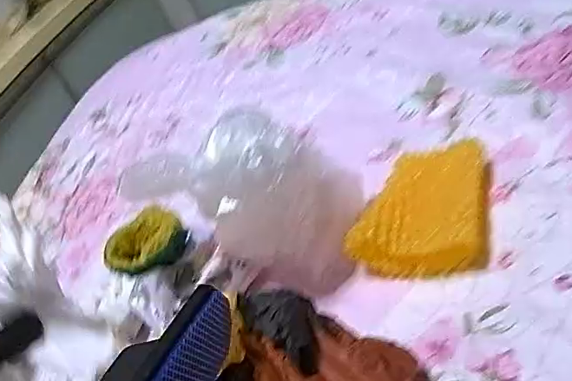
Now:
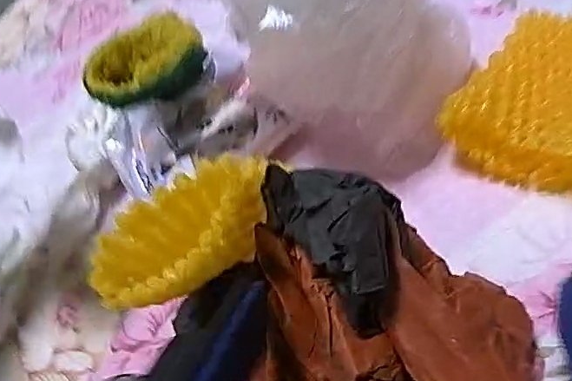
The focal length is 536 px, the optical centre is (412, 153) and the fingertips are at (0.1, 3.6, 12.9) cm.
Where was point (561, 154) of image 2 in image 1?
[422, 253]
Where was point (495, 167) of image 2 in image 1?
[389, 269]
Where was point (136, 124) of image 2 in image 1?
[150, 285]
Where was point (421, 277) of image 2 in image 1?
[333, 339]
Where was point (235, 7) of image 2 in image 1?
[199, 201]
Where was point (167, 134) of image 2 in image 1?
[171, 289]
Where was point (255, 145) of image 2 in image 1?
[233, 286]
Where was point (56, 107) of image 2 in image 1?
[76, 282]
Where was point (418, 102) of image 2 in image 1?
[332, 239]
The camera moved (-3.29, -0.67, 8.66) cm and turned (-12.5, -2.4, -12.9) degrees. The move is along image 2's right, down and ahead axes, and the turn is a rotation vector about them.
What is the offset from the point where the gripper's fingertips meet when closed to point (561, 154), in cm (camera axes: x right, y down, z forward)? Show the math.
Same point in image 1: (422, 253)
Lens distortion: small
Corrected for the turn = (422, 253) rotated by (12.5, 2.4, 12.9) degrees = (435, 138)
Shift in x = 435 − 561 = -126 px
Pixels from centre = 435 − 412 = 23 px
Depth = (focal length × move right − pixels from centre × move ahead) / shift = (536 × (-3.29) − 23 × 8.66) / (-126) = (-1763.44 − 199.18) / (-126) = -1962.62 / (-126) = 15.6 cm
Right of the camera = (x − centre x) × depth / focal length = (561 − 412) × 15.6 / 536 = 4.3 cm
Down from the camera = (y − centre y) × depth / focal length = (154 − 153) × 15.6 / 536 = 0.0 cm
Offset = (right, down, depth) − fingertips = (4.3, 0.0, 15.6) − (0.1, 3.6, 12.9) = (4.2, -3.6, 2.7) cm
Would the fingertips close on that exact spot? no
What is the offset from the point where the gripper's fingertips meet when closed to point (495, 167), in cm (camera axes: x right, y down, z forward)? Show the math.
Same point in image 1: (389, 269)
Lens distortion: small
Corrected for the turn = (389, 269) rotated by (12.5, 2.4, 12.9) degrees = (400, 146)
Shift in x = 400 − 495 = -95 px
Pixels from centre = 400 − 412 = -12 px
Depth = (focal length × move right − pixels from centre × move ahead) / shift = (536 × (-3.29) − (-12) × 8.66) / (-95) = (-1763.44 − (-103.92)) / (-95) = -1659.52 / (-95) = 17.5 cm
Right of the camera = (x − centre x) × depth / focal length = (495 − 412) × 17.5 / 536 = 2.7 cm
Down from the camera = (y − centre y) × depth / focal length = (167 − 153) × 17.5 / 536 = 0.5 cm
Offset = (right, down, depth) − fingertips = (2.7, 0.5, 17.5) − (0.1, 3.6, 12.9) = (2.6, -3.1, 4.6) cm
Would the fingertips close on that exact spot? no
